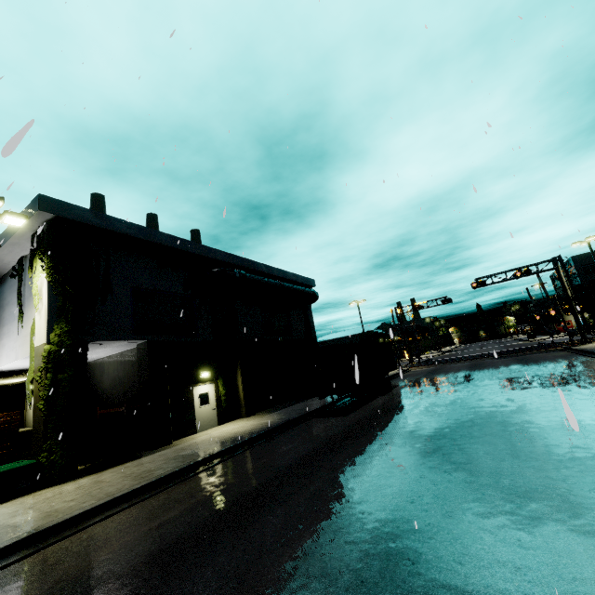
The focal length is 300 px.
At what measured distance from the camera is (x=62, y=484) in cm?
1013

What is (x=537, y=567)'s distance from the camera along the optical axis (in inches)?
142

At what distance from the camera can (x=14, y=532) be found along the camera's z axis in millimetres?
6762

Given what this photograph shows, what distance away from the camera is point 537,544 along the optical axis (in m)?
3.99

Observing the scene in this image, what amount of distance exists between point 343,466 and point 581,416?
732 cm

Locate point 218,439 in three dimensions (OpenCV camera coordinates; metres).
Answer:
(-3.56, 6.36, 13.34)

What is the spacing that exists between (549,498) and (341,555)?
11.9 ft

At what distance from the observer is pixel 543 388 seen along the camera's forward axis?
44.6 feet

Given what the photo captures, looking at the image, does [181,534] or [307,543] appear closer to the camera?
[307,543]

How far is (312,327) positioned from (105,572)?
2390 centimetres

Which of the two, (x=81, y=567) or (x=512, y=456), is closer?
(x=81, y=567)

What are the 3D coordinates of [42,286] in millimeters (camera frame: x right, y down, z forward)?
(-10019, -420, 11680)

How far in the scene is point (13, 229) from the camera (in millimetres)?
12750

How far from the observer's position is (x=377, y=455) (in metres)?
8.52

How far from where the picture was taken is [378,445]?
30.7ft

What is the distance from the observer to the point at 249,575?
437 centimetres

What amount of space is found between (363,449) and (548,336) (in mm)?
70582

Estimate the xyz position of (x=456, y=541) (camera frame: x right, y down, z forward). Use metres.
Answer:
(2.30, 3.54, 4.32)

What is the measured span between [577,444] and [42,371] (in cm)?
1613

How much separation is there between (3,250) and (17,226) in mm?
3284

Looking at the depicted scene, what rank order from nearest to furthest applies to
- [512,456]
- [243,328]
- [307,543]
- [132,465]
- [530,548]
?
[530,548], [307,543], [512,456], [132,465], [243,328]

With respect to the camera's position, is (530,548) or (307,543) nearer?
(530,548)

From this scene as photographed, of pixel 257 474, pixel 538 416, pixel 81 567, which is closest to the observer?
pixel 81 567
